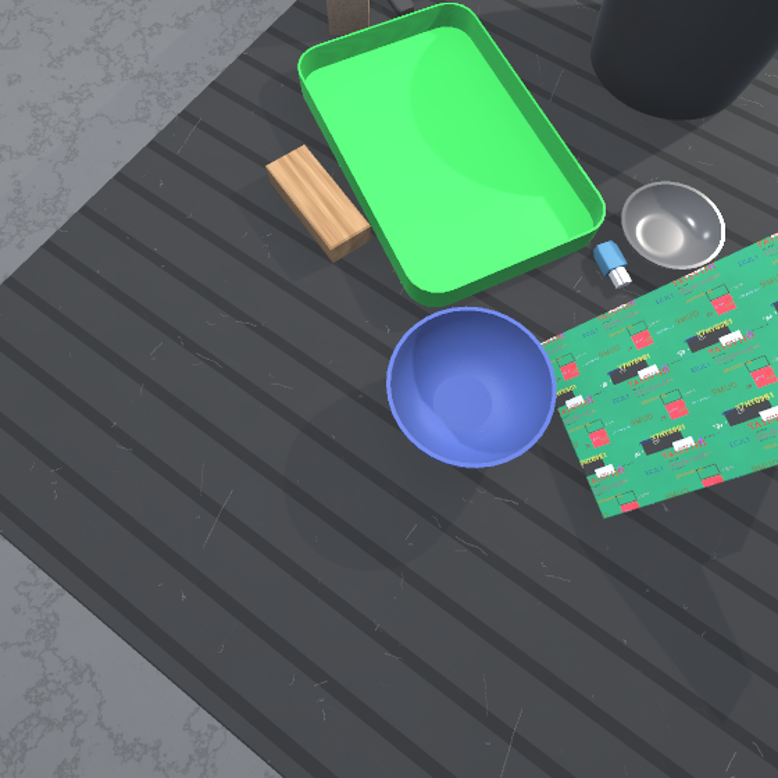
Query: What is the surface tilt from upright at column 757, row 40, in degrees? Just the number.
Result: 2
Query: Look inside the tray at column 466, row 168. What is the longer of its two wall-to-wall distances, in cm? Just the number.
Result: 28.6
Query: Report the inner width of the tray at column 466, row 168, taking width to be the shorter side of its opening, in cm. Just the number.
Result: 18.2
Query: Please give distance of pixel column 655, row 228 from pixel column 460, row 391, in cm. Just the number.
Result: 23.6
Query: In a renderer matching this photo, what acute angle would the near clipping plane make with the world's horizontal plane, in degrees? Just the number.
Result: 18
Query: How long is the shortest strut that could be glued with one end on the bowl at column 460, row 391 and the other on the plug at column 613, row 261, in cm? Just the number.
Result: 11.6
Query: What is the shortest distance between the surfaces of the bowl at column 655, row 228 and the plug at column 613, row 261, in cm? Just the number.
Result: 0.8
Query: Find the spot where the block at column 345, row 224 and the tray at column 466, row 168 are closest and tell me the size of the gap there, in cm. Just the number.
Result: 0.6
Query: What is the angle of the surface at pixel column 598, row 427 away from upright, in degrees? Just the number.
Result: 59
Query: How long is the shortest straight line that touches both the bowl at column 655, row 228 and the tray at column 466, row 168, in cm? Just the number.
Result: 1.5
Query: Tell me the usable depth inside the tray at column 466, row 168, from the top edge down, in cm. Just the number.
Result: 2.4
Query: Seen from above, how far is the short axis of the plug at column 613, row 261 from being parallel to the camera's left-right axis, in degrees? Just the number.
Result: 20
